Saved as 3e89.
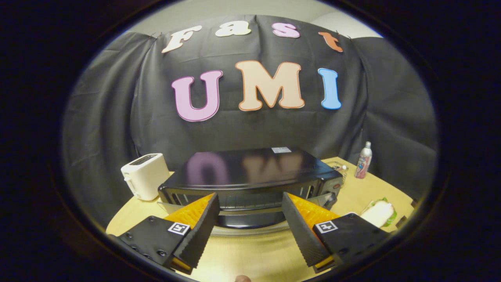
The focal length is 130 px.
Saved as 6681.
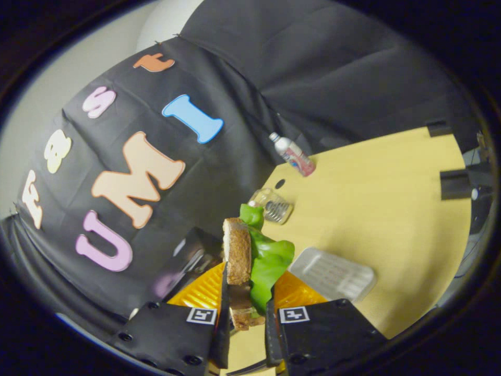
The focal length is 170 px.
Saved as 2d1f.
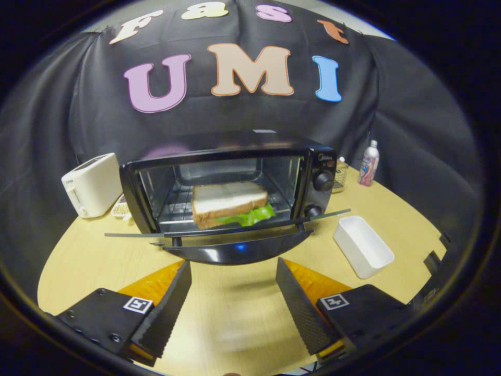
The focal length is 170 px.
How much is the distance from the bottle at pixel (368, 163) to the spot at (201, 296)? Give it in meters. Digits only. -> 0.677
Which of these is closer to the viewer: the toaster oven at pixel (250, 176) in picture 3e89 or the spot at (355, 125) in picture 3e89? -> toaster oven at pixel (250, 176) in picture 3e89
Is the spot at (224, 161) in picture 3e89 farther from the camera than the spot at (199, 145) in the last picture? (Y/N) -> Y
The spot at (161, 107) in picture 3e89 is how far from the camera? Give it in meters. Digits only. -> 0.564
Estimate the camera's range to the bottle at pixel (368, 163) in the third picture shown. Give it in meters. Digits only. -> 0.526
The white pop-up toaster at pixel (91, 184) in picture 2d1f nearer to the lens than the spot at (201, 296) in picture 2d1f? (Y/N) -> N
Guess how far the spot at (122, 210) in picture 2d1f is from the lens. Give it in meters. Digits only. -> 0.347
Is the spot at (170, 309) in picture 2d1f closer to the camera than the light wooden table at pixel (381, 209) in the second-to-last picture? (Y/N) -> Y
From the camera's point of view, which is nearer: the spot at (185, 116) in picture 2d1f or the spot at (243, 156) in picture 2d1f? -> spot at (243, 156) in picture 2d1f
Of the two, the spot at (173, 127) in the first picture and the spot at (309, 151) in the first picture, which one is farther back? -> spot at (309, 151) in the first picture
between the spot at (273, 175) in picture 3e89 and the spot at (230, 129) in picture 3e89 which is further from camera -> spot at (230, 129) in picture 3e89
